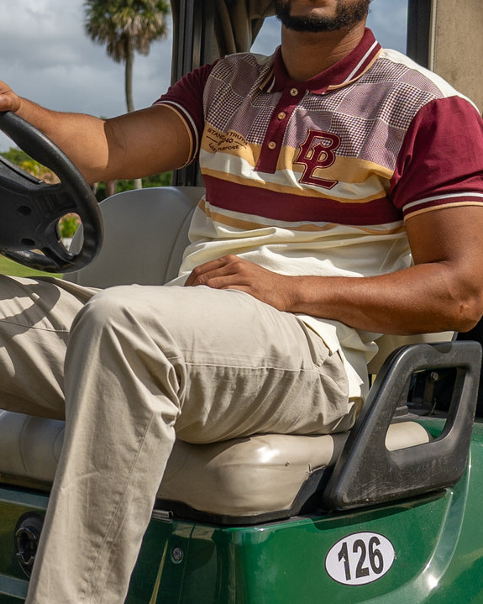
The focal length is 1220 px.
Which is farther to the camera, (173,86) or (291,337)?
(173,86)

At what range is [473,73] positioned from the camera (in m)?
2.77

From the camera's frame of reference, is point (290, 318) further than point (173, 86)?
No

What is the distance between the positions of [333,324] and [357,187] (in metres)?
0.29

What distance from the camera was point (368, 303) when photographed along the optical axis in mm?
2330

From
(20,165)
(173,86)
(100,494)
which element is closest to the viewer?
(100,494)

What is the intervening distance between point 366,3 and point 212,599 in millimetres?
1294

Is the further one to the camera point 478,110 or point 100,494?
point 478,110

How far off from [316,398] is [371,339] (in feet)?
0.91

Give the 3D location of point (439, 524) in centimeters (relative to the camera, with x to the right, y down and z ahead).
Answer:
(38, 43, 239)

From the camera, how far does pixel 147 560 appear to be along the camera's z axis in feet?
7.22

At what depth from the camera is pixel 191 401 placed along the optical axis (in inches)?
81.4

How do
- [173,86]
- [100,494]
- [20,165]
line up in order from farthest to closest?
[173,86] → [20,165] → [100,494]

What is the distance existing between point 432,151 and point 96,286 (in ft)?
3.80

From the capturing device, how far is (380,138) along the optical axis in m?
2.43

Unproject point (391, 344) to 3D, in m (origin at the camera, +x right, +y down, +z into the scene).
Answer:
(0.31, 0.09, 2.53)

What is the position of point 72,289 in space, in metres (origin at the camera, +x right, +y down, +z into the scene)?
(-0.34, -0.03, 2.46)

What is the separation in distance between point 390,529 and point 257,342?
454mm

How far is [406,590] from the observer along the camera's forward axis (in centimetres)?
229

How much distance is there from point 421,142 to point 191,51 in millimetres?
1275

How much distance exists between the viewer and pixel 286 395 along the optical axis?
2.19m

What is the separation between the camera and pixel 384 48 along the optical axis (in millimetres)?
2633

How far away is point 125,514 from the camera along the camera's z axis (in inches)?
77.6
